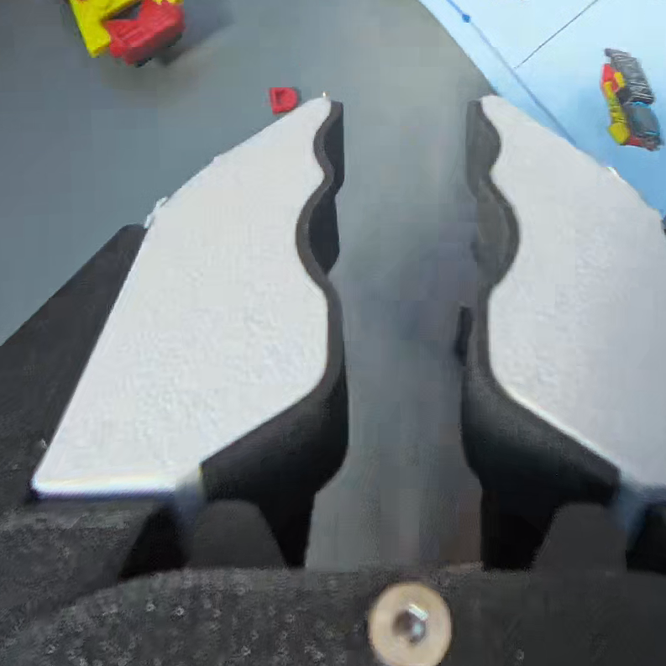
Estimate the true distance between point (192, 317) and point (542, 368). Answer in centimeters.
~4.0 centimetres.
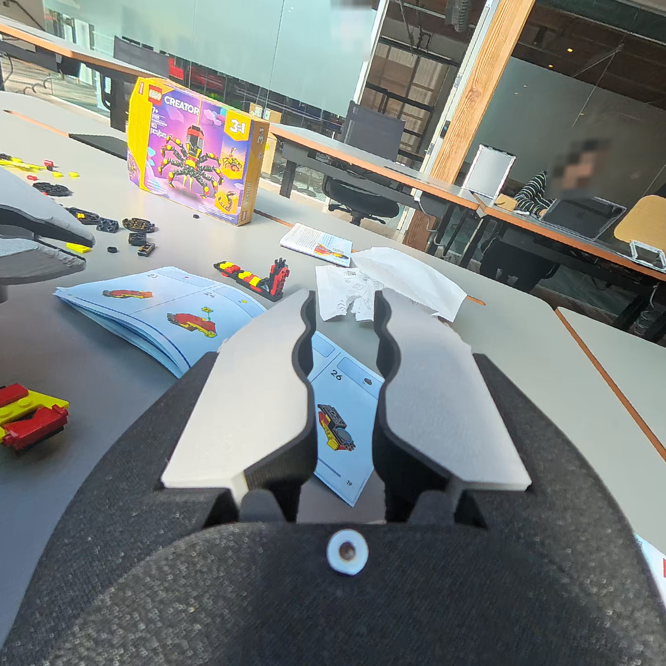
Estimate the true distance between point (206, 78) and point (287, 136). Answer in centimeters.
~306.7 centimetres.
